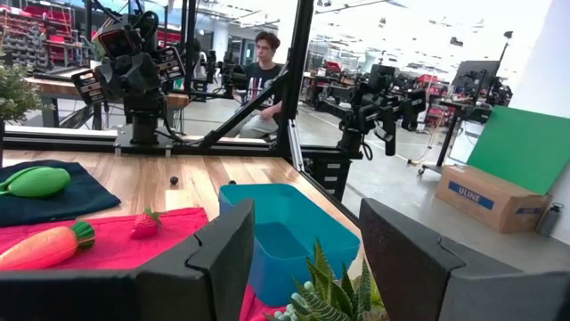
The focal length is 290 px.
### Which side should the gripper move toward to decrease its distance from the strawberry at (147,221)?
left

### Which direction in the image should the carrot move to be in line with the gripper? Say right or left.
right

### would the gripper's fingertips end up short of the carrot after going 6.7 centimetres forward? (yes/no)
yes

